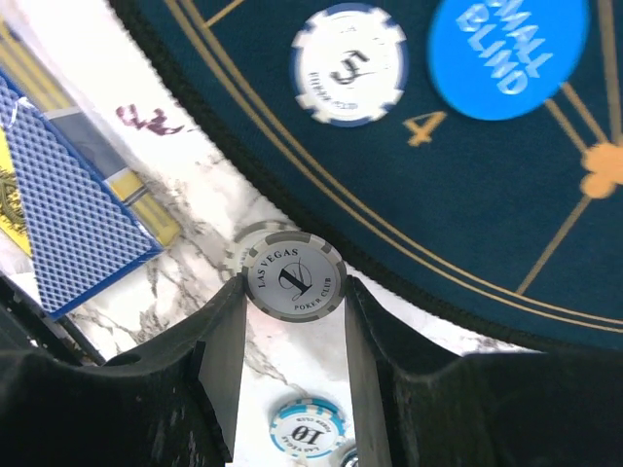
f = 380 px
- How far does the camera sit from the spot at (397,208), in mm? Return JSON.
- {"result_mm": 156}
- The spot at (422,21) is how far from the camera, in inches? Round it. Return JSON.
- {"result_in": 5}
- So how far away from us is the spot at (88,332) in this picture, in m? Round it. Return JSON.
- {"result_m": 0.19}
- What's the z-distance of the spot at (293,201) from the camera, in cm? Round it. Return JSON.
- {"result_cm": 16}
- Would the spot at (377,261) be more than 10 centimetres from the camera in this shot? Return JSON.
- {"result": true}
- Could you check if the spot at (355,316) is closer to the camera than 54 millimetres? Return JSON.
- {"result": false}
